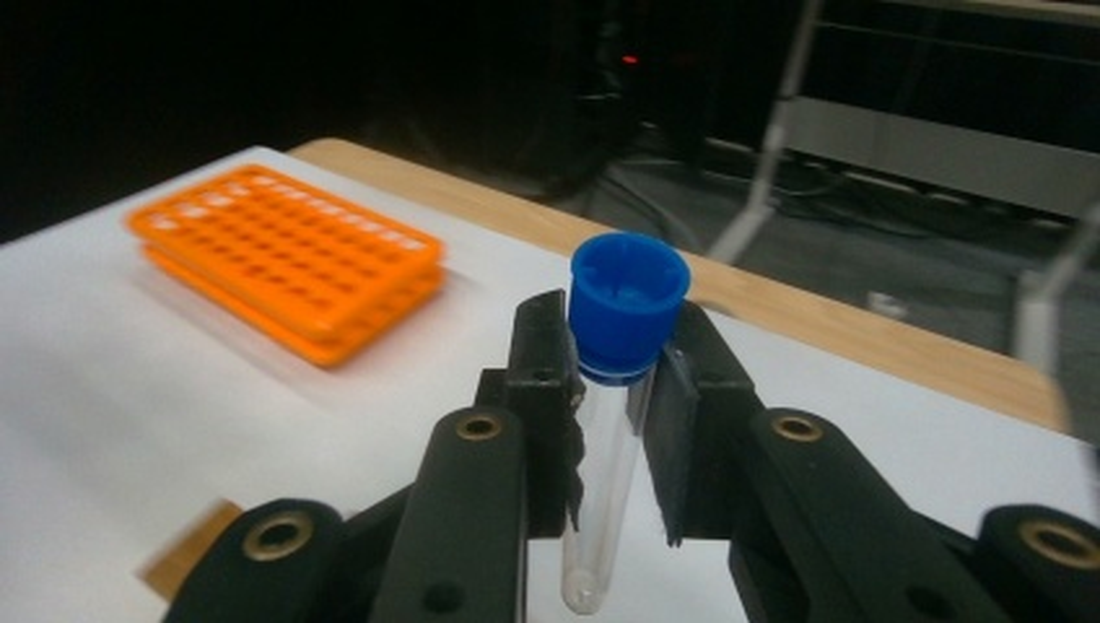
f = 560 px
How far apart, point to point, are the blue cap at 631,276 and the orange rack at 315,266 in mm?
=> 371 mm
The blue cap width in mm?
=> 14 mm
